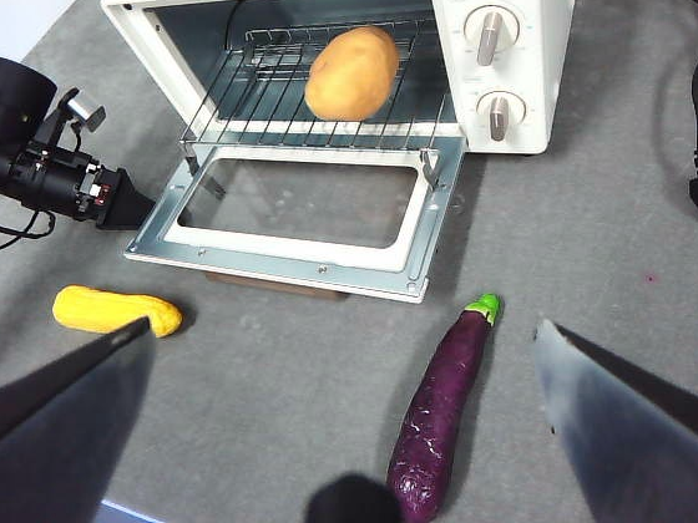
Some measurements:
[request] If the yellow corn cob stays put and the eggplant is nudged sideways toward it, is the eggplant nudged left or right?
[reply] left
[request] If we cropped this photo down to only its right half, would the yellow corn cob still be in it?
[reply] no
[request] If the image is read out row by row starting from the top, is the yellow corn cob reached before the eggplant?
[reply] yes
